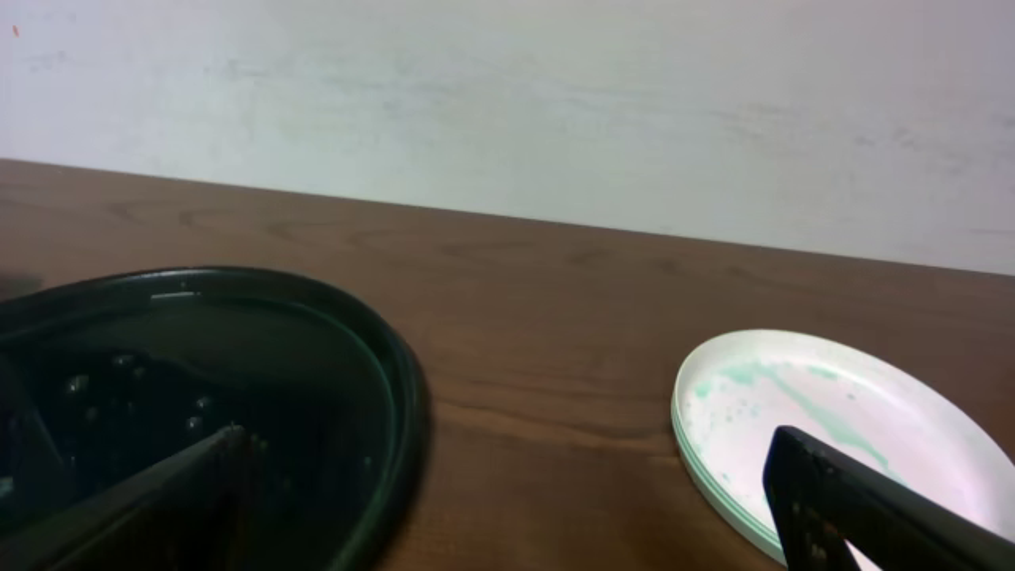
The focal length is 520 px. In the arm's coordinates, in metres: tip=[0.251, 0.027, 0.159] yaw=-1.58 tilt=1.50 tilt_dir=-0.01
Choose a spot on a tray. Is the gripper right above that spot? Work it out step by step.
Tray: at (286, 381)
Going straight down, the gripper lands: below the image
Error right in the image ~ -0.144 m
Error up in the image ~ 0.204 m
Image right, in the arm's axes = (cos(yaw), sin(yaw)) = (cos(-1.58), sin(-1.58)) = (-0.009, -1.000)
Image up, in the arm's axes = (-sin(yaw), cos(yaw)) = (1.000, -0.009)
Move = error right * image right + error up * image up = -0.144 * (-0.009, -1.000) + 0.204 * (1.000, -0.009) = (0.205, 0.142) m
New position = tip + move = (0.251, 0.027) + (0.205, 0.142) = (0.456, 0.169) m
Distance to move = sqrt(0.205**2 + 0.142**2) = 0.249 m
Lined up (within 0.02 m)? 0.249 >= 0.02, so no
